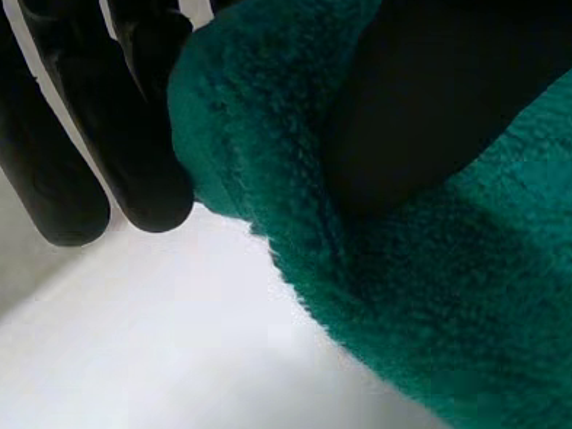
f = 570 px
> What's the camera depth reading for the point at 37,261?
a) 645 millimetres
b) 917 millimetres
c) 1303 millimetres
d) 1852 millimetres
a
> What's the camera depth reading for the point at 56,298?
a) 393 millimetres
b) 599 millimetres
c) 258 millimetres
d) 913 millimetres
b
> What's the camera depth reading for the point at 153,240?
a) 612 millimetres
b) 63 millimetres
c) 286 millimetres
d) 134 millimetres
a
> What's the camera depth reading for the point at 201,243?
a) 2092 millimetres
b) 1086 millimetres
c) 564 millimetres
c
> What's the camera depth reading for the point at 77,291?
a) 1288 millimetres
b) 591 millimetres
b
> What's the camera depth reading for the point at 5,389?
a) 866 millimetres
b) 504 millimetres
b
